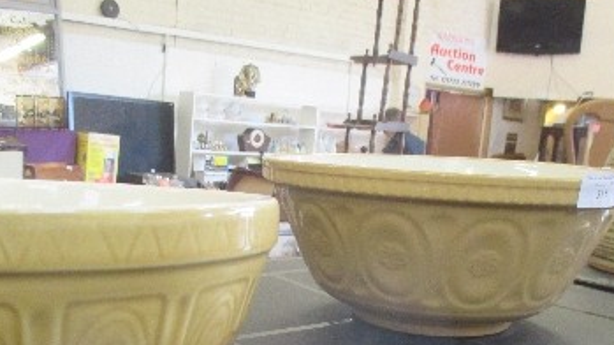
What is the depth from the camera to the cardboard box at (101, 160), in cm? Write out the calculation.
Edges: (97, 132), (97, 183)
Real size across the view ≈ 22.8 cm
Apparent size = 183 − 132 = 51 px
Focal length ≈ 760 px
Distance from the camera = focal length × real size / apparent size = 760 × 22.8 / 51 = 339.8 cm
